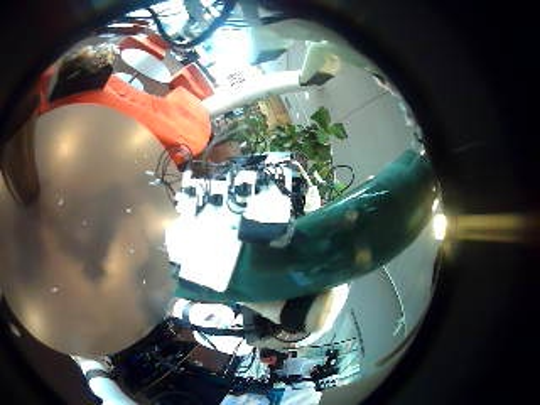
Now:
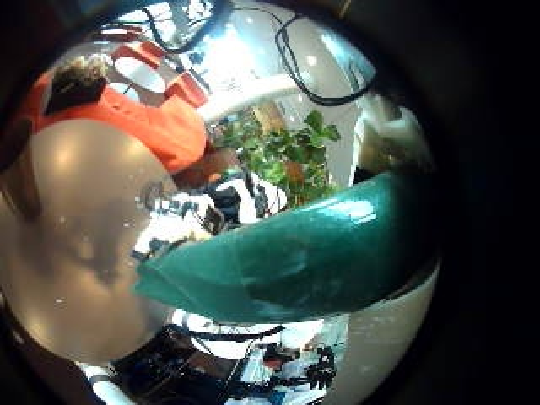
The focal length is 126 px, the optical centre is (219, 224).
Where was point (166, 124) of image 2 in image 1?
[171, 112]
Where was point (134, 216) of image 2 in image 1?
[135, 202]
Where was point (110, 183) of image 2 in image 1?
[113, 167]
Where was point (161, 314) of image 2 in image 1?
[161, 306]
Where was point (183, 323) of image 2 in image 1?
[184, 316]
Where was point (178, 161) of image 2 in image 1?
[181, 149]
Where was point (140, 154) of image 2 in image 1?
[145, 140]
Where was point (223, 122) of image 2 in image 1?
[228, 115]
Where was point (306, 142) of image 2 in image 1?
[312, 138]
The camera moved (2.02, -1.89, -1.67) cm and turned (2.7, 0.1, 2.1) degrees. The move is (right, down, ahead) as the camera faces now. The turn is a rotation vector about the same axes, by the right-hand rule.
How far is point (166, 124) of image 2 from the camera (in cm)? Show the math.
In image 1: (171, 112)
Lens distortion: too large to triangulate
Depth by eye ≈ 116.9 cm
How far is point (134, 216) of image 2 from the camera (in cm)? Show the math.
In image 1: (135, 202)
Lens distortion: too large to triangulate
Depth by eye ≈ 43.1 cm
